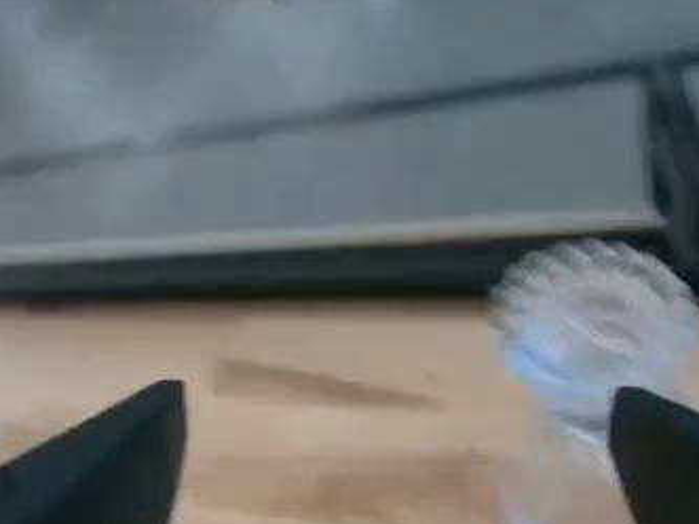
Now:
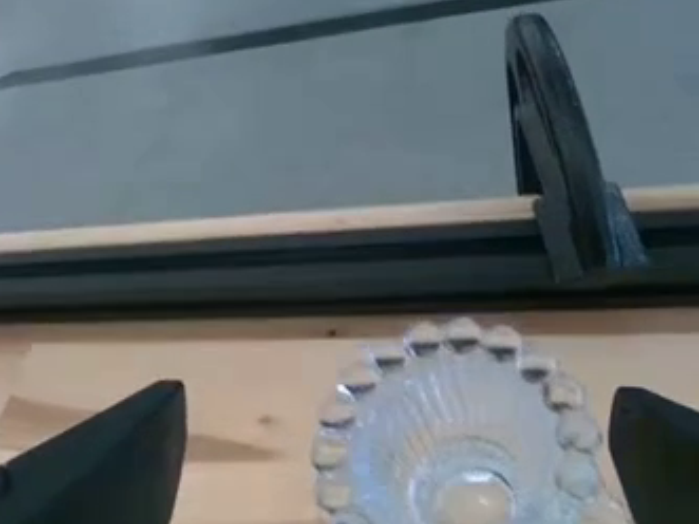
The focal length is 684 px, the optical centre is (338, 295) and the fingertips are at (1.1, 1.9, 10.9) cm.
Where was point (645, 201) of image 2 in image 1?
out of view
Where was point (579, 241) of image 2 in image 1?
out of view
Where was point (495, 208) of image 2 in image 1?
[629, 215]
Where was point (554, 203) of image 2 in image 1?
[680, 210]
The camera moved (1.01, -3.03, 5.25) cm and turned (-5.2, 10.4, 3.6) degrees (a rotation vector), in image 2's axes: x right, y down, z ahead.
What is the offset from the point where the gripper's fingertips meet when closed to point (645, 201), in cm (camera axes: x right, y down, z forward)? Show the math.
In image 1: out of view, so can't triangulate
Depth by eye ≈ 18.6 cm
Right of the camera = (x - centre x) · depth / focal length = (645 - 338) · 18.6 / 684 = 8.3 cm
Down from the camera = (y - centre y) · depth / focal length = (201 - 295) · 18.6 / 684 = -2.6 cm
From the fingertips = (right, down, depth) - fingertips = (8.3, -2.6, 18.6) - (1.1, 1.9, 10.9) = (7.2, -4.5, 7.7) cm
Would the fingertips close on that exact spot? no
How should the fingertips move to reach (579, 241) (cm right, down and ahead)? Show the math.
In image 1: out of view, so can't triangulate
Depth by eye ≈ 17.2 cm
Right of the camera = (x - centre x) · depth / focal length = (579 - 338) · 17.2 / 684 = 6.1 cm
Down from the camera = (y - centre y) · depth / focal length = (241 - 295) · 17.2 / 684 = -1.4 cm
From the fingertips = (right, down, depth) - fingertips = (6.1, -1.4, 17.2) - (1.1, 1.9, 10.9) = (5.0, -3.3, 6.3) cm
Would the fingertips close on that exact spot? no
